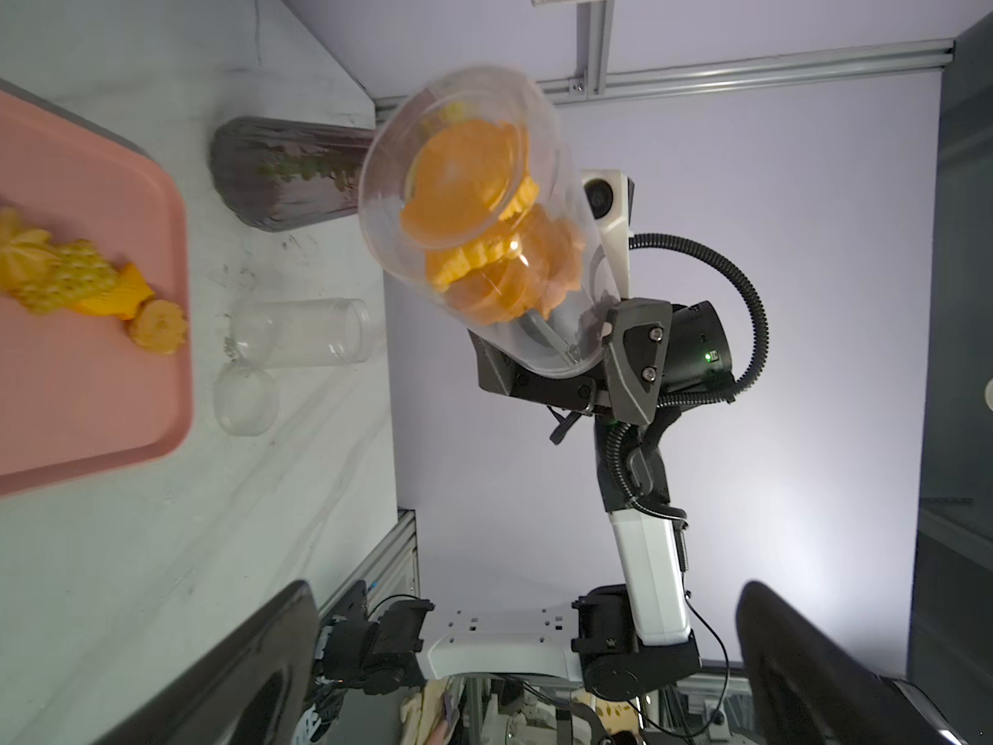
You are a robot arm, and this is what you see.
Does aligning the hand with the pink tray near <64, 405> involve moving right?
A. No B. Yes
A
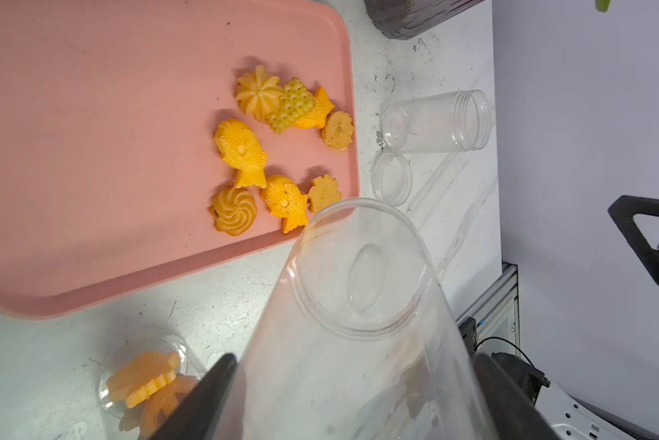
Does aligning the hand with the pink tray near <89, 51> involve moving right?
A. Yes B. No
B
